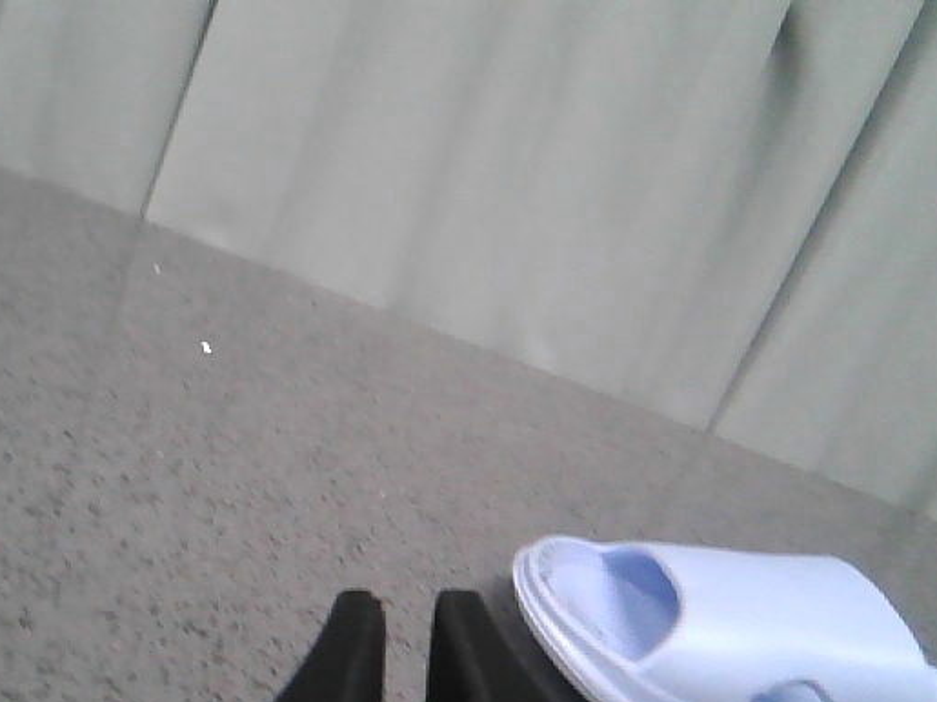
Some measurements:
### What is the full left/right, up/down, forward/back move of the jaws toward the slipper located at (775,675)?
4.5 inches to the right, 4.1 inches down, 5.1 inches forward

